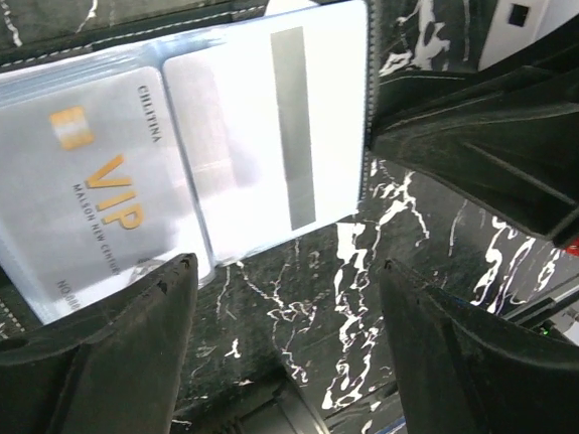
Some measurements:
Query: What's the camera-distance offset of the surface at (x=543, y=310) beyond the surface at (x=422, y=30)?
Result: Roughly 29.7 centimeters
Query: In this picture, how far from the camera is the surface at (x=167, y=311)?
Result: Roughly 11.5 centimeters
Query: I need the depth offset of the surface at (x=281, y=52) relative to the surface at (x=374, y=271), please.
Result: Roughly -12.0 centimeters
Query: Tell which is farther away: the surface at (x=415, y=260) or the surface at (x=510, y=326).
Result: The surface at (x=415, y=260)
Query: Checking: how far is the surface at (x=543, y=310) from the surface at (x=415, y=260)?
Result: Roughly 29.1 centimeters
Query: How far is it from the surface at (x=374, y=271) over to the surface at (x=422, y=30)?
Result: Roughly 13.8 centimeters
